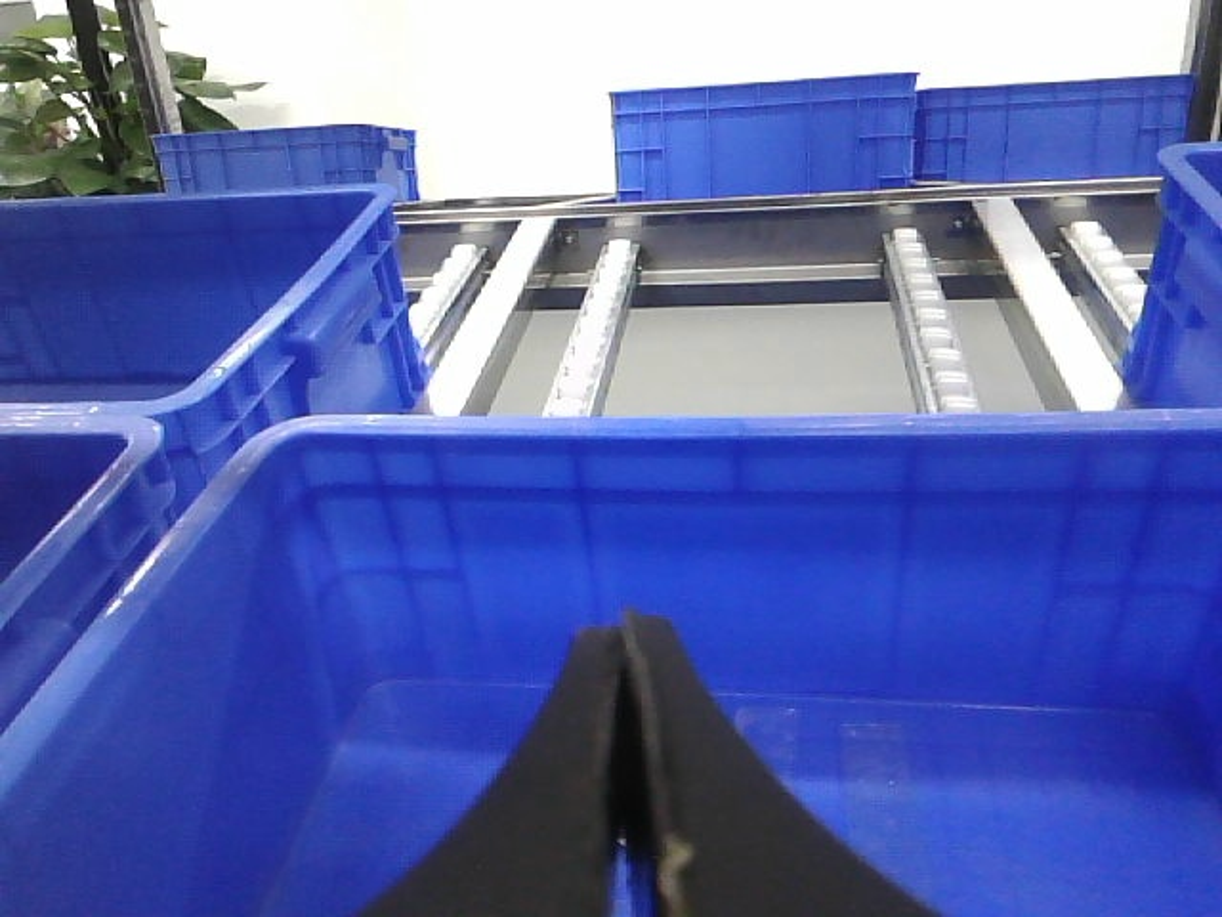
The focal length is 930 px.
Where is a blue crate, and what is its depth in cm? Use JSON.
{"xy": [804, 134], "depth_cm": 121.2}
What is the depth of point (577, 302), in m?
0.976
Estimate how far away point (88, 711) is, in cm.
29.9
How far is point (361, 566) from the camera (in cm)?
44.2
